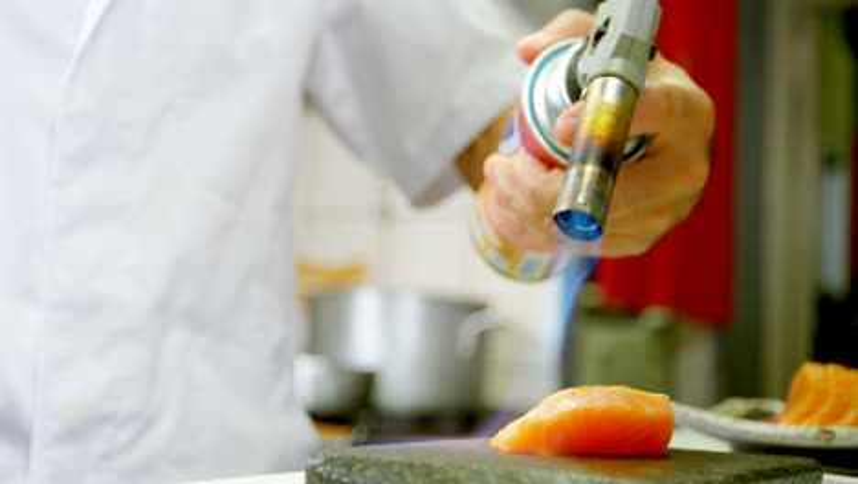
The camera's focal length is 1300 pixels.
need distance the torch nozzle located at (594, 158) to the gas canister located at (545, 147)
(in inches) Around 4.8 in.
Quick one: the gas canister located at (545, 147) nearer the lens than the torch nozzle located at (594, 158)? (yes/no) No.
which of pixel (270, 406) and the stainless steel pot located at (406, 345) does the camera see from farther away The stainless steel pot located at (406, 345).
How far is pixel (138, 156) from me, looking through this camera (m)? Around 0.787 m.
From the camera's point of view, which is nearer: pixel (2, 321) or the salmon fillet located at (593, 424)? The salmon fillet located at (593, 424).
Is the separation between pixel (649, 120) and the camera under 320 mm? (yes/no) No.
